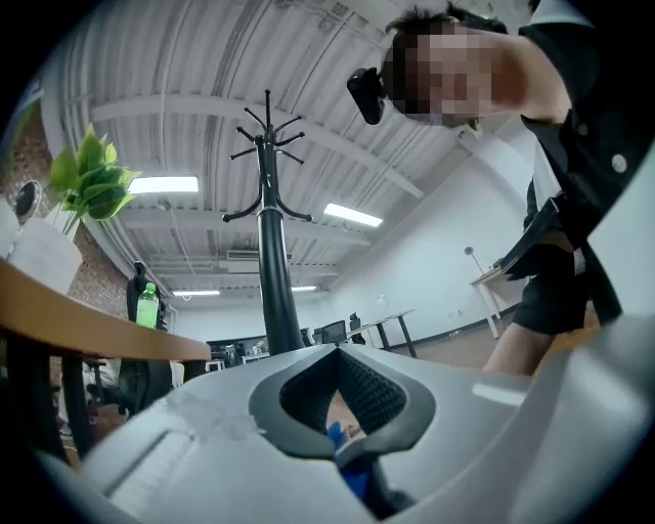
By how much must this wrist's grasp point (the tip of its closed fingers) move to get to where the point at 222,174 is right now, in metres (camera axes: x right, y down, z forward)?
(-1.587, -1.378, 1.604)

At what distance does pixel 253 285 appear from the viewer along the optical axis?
4.248 m

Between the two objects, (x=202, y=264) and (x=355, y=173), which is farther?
(x=202, y=264)

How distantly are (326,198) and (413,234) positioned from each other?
6.261 feet

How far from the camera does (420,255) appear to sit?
2828 millimetres

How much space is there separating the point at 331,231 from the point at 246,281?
2.795 m

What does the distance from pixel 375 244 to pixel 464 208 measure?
206.1 centimetres

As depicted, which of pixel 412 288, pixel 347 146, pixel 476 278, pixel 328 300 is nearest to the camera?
pixel 347 146

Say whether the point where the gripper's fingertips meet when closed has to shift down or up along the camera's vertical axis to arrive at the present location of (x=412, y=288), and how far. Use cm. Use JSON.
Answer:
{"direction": "down", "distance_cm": 35.7}

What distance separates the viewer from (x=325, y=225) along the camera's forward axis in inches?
124.50

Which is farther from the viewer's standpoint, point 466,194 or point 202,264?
point 202,264

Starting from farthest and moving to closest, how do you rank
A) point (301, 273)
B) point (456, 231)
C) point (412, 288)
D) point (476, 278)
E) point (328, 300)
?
point (328, 300)
point (301, 273)
point (412, 288)
point (456, 231)
point (476, 278)

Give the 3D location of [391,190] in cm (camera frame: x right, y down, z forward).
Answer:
(113.9, -152.3, 276.9)

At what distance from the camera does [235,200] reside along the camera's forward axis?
2.130 m

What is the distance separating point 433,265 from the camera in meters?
2.622

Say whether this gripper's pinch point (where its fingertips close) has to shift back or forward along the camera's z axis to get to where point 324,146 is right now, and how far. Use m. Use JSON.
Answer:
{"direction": "forward", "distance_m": 1.724}

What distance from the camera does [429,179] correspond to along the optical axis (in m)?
2.624

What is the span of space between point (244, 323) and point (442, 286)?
490.9 centimetres

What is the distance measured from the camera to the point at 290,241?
10.497 ft

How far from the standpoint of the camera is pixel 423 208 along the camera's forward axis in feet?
9.336

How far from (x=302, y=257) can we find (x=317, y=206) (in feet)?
4.917

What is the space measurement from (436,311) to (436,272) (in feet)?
2.368

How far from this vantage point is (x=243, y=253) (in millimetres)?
2984

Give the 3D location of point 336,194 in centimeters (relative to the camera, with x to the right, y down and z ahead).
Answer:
(4.2, -130.3, 260.8)

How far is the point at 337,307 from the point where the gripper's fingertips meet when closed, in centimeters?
436.0

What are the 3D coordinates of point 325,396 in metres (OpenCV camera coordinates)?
(-0.005, 0.086, 0.085)

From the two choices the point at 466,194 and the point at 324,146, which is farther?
the point at 466,194
